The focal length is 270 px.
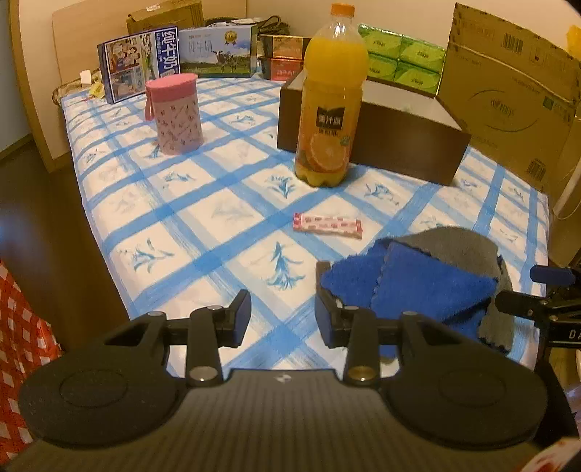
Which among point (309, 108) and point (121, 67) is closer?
point (309, 108)

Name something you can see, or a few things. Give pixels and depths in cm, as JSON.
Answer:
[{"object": "pink canister", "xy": [178, 112], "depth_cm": 40.7}, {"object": "table", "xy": [203, 217], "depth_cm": 34.4}, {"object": "small pink wrapper", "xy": [326, 225], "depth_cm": 34.3}]

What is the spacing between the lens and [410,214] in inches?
14.81

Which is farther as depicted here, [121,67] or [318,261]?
[121,67]

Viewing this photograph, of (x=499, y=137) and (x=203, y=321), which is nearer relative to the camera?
(x=203, y=321)

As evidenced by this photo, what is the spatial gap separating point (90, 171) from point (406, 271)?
1.778ft

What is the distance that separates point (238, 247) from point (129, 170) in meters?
0.273

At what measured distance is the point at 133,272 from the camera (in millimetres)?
274

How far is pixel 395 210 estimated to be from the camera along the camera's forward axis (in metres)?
0.381

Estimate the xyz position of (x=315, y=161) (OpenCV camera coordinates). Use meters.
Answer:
(0.046, -0.100, 0.387)

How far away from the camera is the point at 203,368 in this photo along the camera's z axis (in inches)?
2.39

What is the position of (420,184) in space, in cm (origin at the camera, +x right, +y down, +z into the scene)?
(24.4, -8.1, 43.5)

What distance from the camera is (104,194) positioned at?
0.369m

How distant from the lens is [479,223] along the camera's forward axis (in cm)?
37.5

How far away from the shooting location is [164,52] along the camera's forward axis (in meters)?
0.720

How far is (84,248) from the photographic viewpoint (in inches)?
37.20

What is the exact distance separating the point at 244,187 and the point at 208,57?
727 millimetres

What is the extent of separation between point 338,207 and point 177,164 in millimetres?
276
